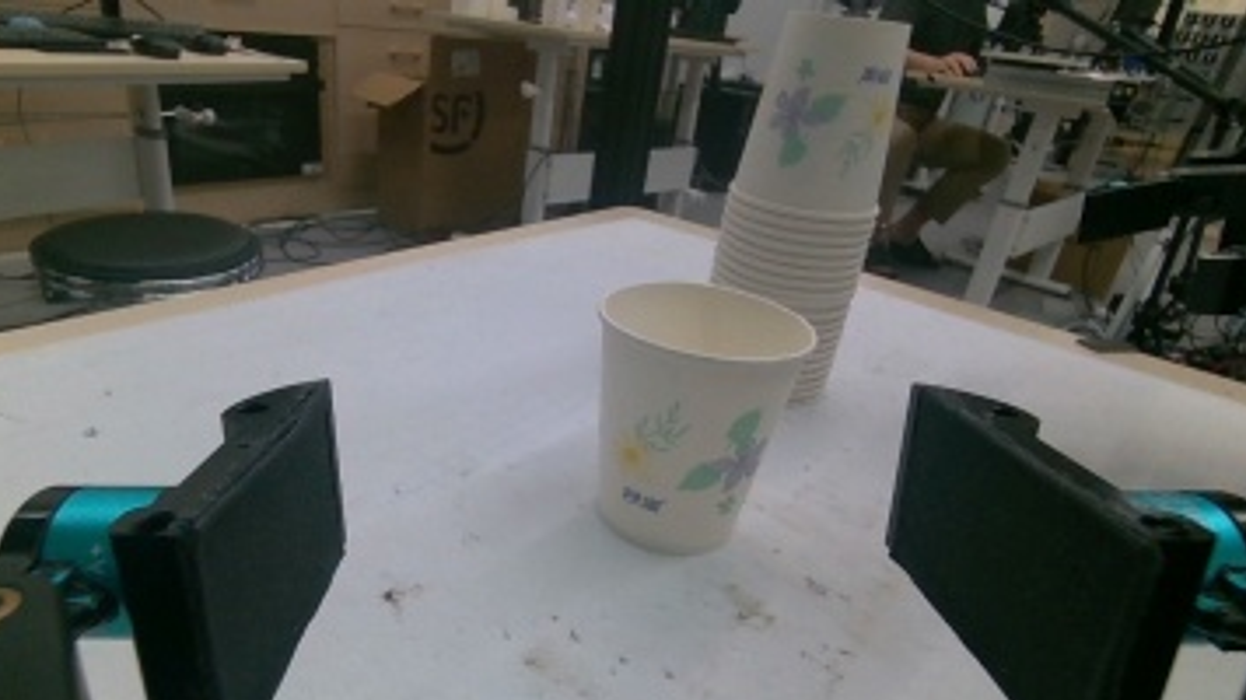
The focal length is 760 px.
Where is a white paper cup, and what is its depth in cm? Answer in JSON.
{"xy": [813, 152], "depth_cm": 33.5}
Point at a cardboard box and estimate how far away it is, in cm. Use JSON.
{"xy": [453, 113], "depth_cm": 255.2}
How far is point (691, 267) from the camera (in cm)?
60.7
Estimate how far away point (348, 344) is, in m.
0.403
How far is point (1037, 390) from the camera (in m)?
0.459
